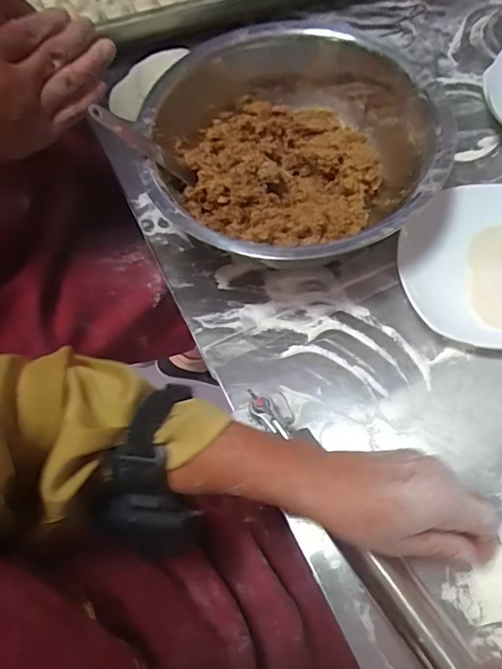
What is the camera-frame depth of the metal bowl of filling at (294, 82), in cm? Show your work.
Edges: (140, 126), (455, 128)
Real span parallel to the image plane ≈ 30.9 cm
Span in pixels = √((455 - 140)² + (128 - 126)²) = 315 px
Focal length ≈ 480 px
Distance = focal length × real span / span in pixels = 480 × 30.9 / 315 = 47.1 cm
